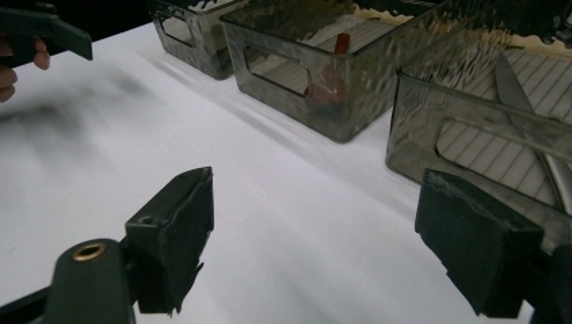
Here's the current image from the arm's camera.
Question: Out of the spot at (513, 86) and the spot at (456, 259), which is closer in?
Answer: spot at (456, 259)

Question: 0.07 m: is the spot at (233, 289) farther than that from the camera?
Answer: Yep.

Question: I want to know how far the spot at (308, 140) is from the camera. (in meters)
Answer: 0.251

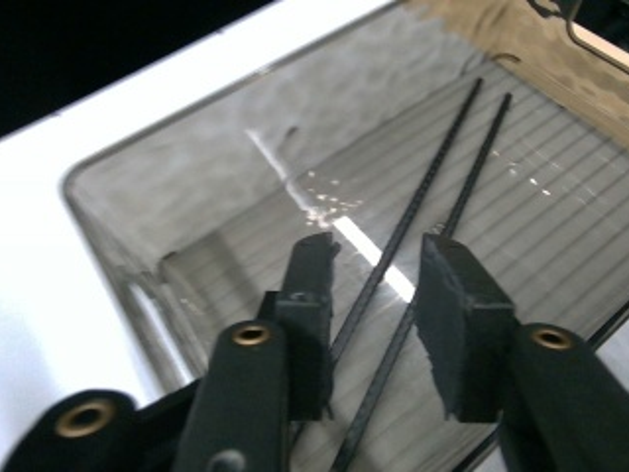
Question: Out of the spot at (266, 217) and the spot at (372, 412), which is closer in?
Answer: spot at (372, 412)

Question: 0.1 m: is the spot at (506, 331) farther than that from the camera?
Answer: Nope.

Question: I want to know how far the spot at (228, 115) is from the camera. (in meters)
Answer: 0.186

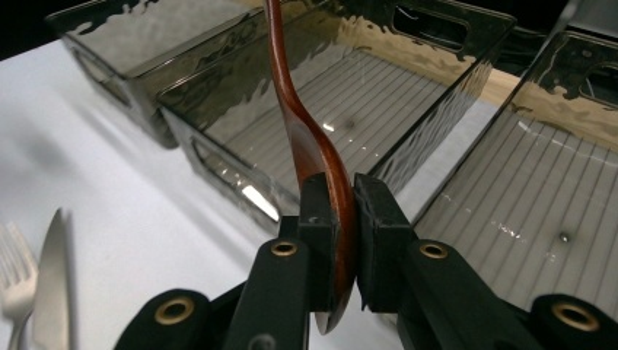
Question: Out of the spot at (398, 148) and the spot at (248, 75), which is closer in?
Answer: spot at (398, 148)

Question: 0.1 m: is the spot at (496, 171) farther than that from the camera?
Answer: Yep.

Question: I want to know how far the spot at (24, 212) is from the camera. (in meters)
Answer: 0.251

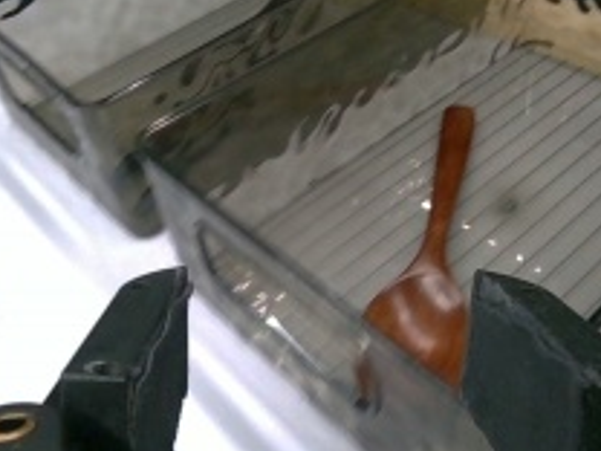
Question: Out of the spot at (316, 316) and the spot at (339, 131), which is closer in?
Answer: spot at (316, 316)

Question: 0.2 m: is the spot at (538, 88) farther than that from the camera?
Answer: Yep.

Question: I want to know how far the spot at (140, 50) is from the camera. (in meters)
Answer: 0.409

